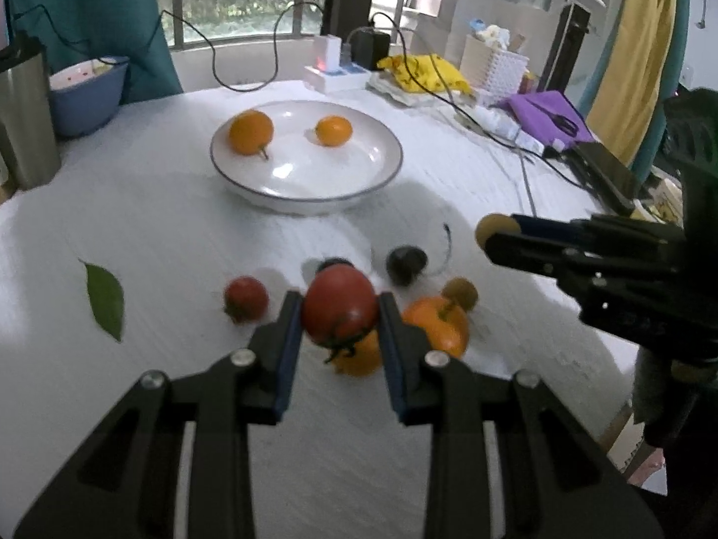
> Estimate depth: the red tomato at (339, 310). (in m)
Roughly 0.10 m.
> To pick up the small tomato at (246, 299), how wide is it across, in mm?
That'd be about 26 mm.
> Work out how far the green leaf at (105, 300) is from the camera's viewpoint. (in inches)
Maybe 6 in.
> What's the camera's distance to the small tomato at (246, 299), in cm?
Close to 16 cm.
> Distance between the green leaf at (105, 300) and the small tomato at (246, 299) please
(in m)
It comes to 0.11 m.
